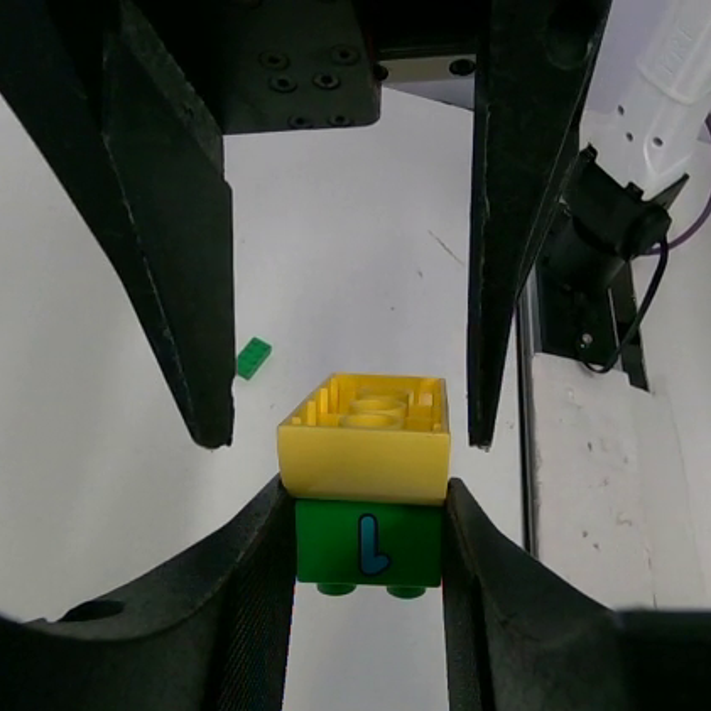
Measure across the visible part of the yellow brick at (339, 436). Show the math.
Physical size ≈ 3.1 cm
Endpoints: (279, 434), (448, 441)
Size in pixels = √((448 - 279)² + (441 - 434)²) = 169 px
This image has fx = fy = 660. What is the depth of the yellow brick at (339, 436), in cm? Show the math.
Distance = focal length × physical size / size in pixels = 660 × 3.1 / 169 = 12.1 cm
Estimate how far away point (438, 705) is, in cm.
40.4
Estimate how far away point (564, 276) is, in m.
0.601
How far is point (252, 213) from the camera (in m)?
0.585
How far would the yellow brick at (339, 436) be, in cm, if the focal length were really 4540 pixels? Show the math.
Distance = focal length × physical size / size in pixels = 4540 × 3.1 / 169 = 83.3 cm
